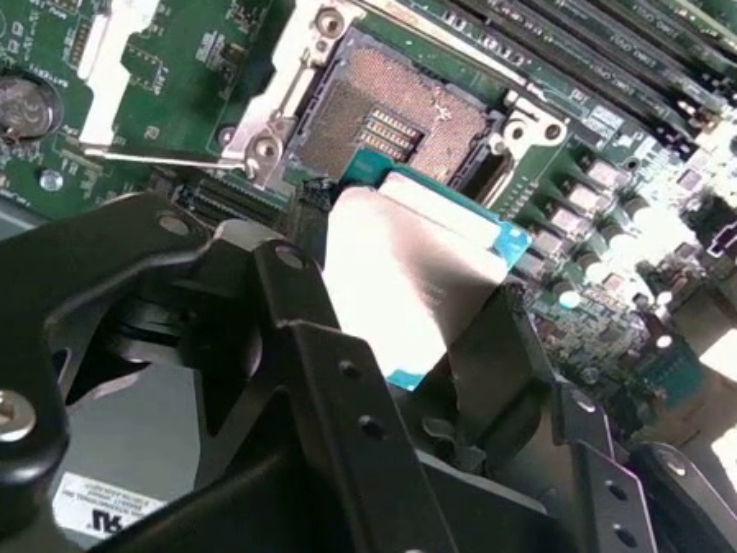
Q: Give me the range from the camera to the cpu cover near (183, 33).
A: 20.8 cm
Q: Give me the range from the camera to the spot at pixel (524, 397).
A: 12.8 cm
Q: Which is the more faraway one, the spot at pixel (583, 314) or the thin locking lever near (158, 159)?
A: The spot at pixel (583, 314)
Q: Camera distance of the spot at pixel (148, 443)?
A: 19.2 cm
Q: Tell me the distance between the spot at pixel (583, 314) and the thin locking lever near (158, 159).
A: 17.2 cm
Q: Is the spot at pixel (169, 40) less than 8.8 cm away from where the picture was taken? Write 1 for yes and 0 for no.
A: 0
